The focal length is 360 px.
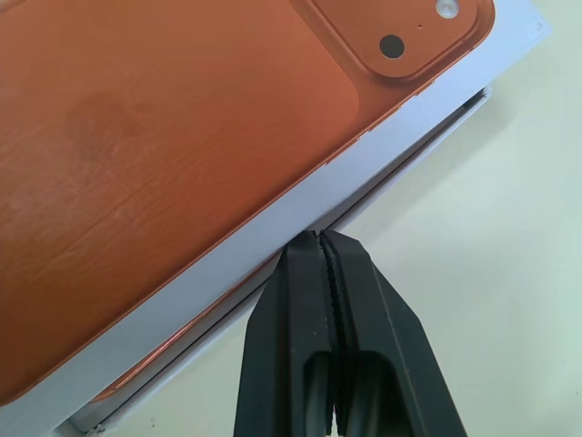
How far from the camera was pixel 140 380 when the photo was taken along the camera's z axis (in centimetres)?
9.9

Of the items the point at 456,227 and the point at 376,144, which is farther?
the point at 456,227

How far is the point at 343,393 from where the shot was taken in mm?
63

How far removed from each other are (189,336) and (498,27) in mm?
122

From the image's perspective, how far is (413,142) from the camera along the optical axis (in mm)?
93

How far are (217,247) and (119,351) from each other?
32mm

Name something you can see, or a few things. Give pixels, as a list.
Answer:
- white box (436, 137)

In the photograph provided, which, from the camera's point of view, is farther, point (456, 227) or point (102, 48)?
point (456, 227)

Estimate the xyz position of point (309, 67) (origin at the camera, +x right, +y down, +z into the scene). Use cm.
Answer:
(0.6, -4.0, 9.6)

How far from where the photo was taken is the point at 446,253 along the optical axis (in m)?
0.133

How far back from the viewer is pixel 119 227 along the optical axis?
0.086m

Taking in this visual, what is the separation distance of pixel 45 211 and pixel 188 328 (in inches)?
1.83

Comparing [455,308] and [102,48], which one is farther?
[455,308]

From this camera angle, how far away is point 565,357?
13.2 centimetres

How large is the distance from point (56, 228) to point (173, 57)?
52mm

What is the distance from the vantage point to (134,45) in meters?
0.092

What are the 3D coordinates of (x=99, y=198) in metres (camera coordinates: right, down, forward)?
(-0.045, -0.005, 0.087)

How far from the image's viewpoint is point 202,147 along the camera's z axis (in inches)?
3.57
